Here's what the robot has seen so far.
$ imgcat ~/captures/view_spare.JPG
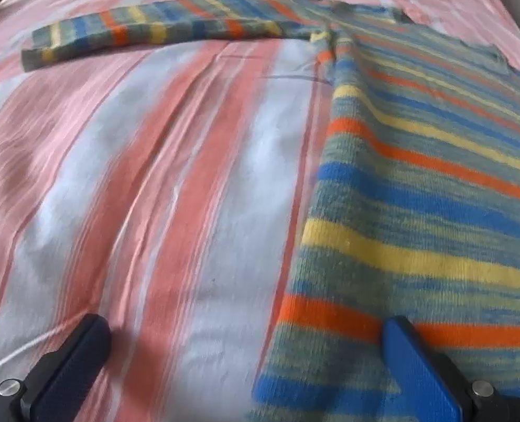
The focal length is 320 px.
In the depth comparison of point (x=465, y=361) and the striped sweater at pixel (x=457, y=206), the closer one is point (x=465, y=361).
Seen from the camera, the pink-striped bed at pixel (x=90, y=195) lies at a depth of 130 millimetres.
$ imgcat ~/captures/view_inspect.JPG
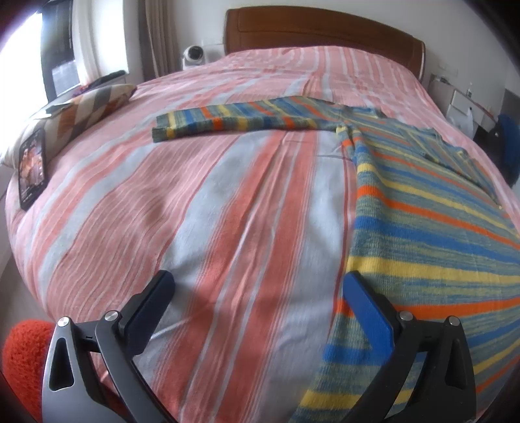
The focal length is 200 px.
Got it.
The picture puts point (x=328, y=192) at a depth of 157 millimetres.
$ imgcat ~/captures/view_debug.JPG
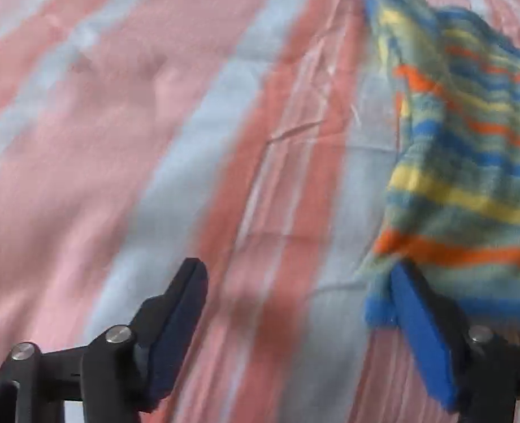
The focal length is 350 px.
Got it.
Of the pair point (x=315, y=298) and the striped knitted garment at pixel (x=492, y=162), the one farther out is the striped knitted garment at pixel (x=492, y=162).
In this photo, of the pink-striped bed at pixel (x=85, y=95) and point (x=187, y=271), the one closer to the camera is point (x=187, y=271).
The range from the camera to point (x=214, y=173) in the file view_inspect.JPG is 171 millimetres.
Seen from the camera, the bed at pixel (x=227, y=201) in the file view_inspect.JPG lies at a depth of 149 millimetres.
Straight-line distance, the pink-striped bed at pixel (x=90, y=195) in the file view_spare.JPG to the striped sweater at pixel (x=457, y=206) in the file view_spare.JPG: 177 millimetres.
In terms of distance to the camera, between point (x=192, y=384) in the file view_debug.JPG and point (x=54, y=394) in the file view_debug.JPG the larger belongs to point (x=192, y=384) in the file view_debug.JPG.
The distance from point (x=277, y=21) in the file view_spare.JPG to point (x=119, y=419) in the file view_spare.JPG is 294 millimetres.
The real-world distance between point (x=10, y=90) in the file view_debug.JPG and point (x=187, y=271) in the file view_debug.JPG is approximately 156 millimetres.
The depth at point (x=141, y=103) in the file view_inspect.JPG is 372 millimetres.
